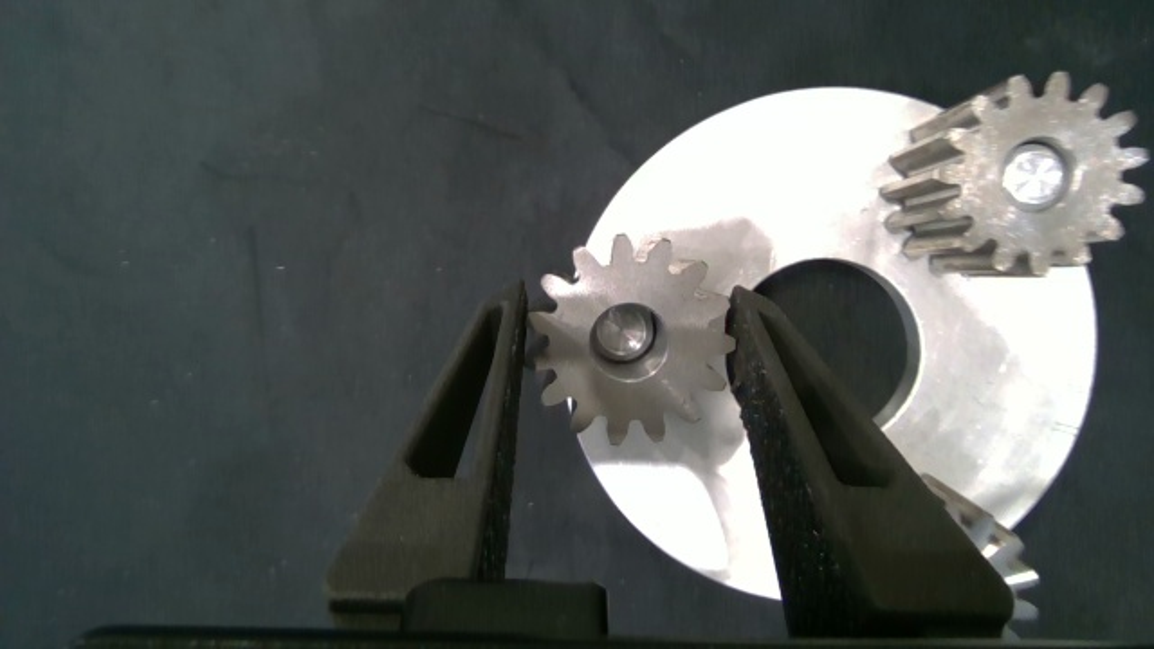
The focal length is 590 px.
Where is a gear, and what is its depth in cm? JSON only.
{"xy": [1012, 164], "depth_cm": 12.3}
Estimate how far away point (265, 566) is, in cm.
17.5
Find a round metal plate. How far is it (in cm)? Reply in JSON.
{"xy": [754, 190], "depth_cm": 15.0}
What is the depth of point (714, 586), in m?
0.167
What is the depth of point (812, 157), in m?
0.149
